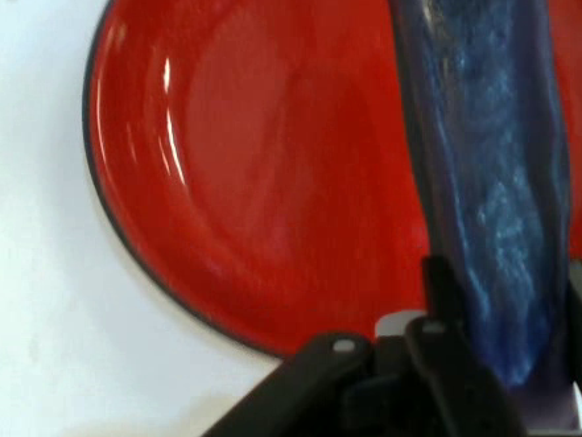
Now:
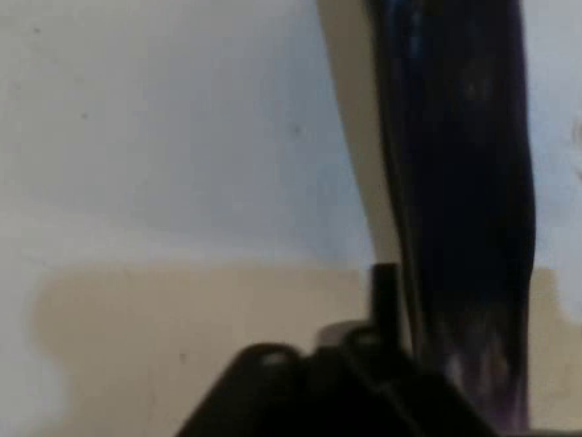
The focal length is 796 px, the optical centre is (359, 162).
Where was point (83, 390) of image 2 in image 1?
out of view
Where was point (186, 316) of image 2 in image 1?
out of view
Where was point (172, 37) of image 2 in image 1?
out of view
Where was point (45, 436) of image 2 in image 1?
out of view
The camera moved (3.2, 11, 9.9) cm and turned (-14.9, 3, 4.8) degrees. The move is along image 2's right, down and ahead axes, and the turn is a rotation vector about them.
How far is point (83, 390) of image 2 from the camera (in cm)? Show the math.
Match in image 1: out of view, so can't triangulate
Depth by eye: about 23.0 cm
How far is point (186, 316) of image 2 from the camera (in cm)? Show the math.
Match in image 1: out of view, so can't triangulate
Depth by eye: about 23.1 cm
